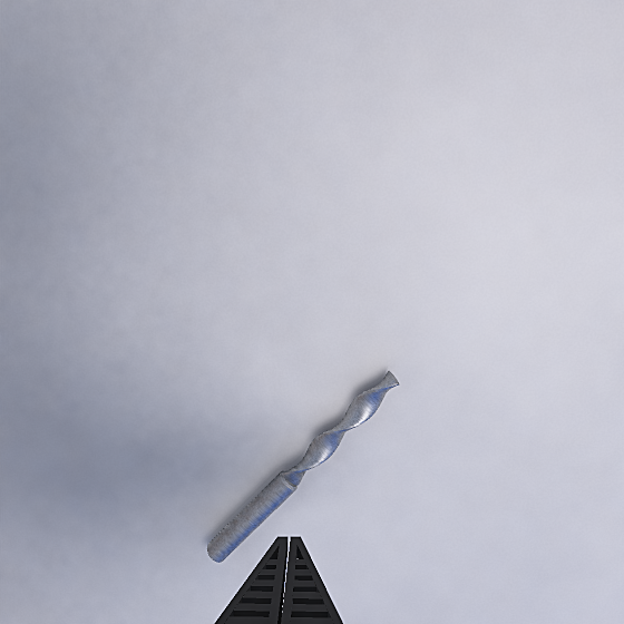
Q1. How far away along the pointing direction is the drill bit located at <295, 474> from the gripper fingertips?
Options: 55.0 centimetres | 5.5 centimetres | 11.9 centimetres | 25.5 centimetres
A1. 5.5 centimetres

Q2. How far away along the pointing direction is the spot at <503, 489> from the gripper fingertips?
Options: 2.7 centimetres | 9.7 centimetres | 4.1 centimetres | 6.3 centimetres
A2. 6.3 centimetres

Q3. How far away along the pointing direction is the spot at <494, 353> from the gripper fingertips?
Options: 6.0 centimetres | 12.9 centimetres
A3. 6.0 centimetres

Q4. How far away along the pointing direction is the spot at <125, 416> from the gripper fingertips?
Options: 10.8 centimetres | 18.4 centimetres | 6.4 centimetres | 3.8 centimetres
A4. 6.4 centimetres

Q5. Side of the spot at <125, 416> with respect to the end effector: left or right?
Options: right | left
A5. left

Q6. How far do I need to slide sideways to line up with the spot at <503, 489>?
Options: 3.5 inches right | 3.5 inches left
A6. 3.5 inches right

